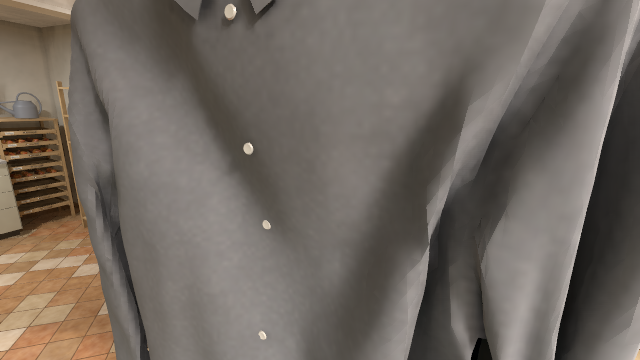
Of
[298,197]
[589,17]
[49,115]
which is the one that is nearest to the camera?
[589,17]

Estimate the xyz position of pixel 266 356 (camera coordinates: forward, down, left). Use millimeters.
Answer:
(286, 180, 55)

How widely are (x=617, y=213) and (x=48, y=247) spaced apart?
4.34 metres

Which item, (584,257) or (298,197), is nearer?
(584,257)

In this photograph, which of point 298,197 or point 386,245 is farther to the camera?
point 298,197

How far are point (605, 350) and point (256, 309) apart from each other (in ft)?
0.84

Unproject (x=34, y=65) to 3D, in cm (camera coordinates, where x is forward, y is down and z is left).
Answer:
(354.9, -144.8, 360.9)

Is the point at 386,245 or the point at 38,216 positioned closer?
the point at 386,245

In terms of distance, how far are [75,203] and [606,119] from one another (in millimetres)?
5501

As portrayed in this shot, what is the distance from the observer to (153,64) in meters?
0.27

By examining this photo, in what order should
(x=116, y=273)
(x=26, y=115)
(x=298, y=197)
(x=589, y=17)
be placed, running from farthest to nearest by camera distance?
(x=26, y=115) > (x=116, y=273) > (x=298, y=197) > (x=589, y=17)

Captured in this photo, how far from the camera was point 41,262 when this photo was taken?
110.34 inches

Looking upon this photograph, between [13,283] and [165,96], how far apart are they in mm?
3524

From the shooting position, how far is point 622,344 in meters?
0.13

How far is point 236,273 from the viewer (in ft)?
0.94

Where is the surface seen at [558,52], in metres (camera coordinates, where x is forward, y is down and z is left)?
(0.129, -0.059, -0.110)

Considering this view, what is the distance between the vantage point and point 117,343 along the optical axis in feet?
1.25

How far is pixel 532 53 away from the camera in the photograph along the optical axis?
0.426 feet

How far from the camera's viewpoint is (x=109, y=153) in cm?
32.1

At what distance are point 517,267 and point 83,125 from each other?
0.41 m

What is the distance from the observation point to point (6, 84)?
3.36m

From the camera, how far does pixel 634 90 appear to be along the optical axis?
0.12 meters

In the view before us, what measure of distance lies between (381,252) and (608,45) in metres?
0.15
